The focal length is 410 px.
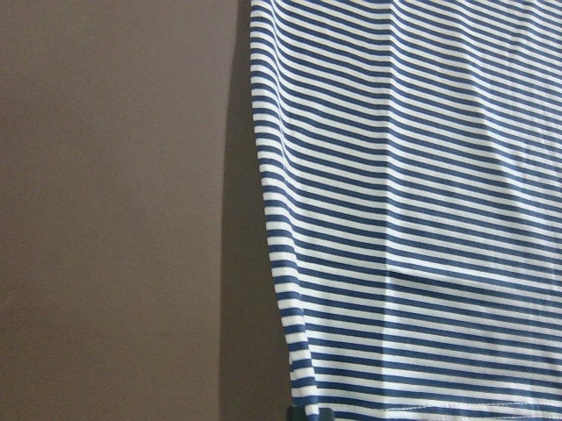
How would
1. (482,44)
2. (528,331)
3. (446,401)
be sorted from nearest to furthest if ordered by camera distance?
(446,401) → (528,331) → (482,44)

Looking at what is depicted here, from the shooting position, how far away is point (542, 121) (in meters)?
0.25

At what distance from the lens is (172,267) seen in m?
0.18

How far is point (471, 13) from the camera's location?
25.2cm

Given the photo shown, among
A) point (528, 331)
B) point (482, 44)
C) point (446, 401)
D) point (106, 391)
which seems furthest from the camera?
point (482, 44)

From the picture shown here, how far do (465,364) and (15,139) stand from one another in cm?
24.0

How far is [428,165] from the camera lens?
0.742ft

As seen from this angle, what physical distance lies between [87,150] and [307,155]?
102 millimetres

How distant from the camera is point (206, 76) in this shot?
0.20m

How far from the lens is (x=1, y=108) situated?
0.567 ft

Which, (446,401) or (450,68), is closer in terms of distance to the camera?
(446,401)

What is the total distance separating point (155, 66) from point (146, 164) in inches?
1.90

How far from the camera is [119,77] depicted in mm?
188

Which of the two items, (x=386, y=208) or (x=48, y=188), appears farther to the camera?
(x=386, y=208)

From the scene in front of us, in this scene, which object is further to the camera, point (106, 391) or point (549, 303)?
point (549, 303)

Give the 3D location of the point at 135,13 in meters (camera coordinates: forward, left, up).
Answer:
(0.195, 0.070, 0.095)

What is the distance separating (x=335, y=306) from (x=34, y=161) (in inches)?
5.89

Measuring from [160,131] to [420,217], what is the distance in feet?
0.46

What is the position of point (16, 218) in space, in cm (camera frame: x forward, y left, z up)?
(16.8, 10.9, -0.2)

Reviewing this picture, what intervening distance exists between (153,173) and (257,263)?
6.3cm

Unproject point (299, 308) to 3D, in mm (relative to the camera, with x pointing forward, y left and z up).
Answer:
(171, -7, -40)

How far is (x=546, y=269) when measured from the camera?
236 millimetres

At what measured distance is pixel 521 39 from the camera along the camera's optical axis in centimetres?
25.9
